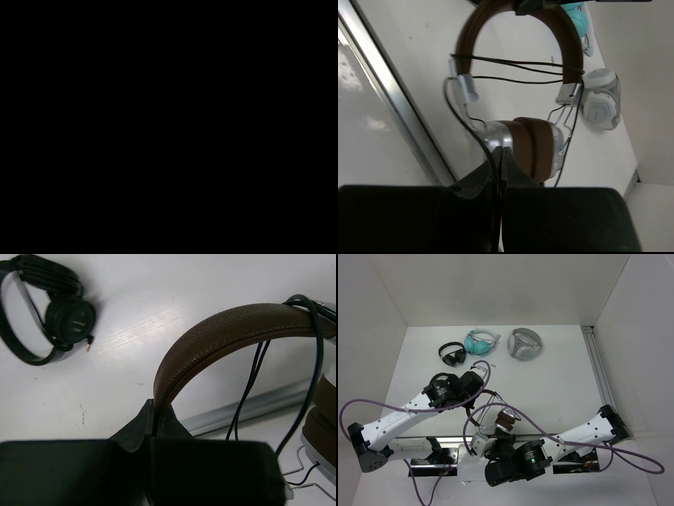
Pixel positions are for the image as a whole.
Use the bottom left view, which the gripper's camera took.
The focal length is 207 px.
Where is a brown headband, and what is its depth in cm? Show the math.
Position in the image: (225, 325)
Opposite edges: (155, 377), (300, 308)
Size in the image = √((300 − 155)² + (377 − 308)²) = 161 px
Real size ≈ 8.0 cm
Distance from the camera = focal length × real size ÷ size in the image = 207 × 8.0 ÷ 161 = 10.3 cm
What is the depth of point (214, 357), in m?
0.10
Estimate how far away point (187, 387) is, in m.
0.33
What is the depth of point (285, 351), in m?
0.30
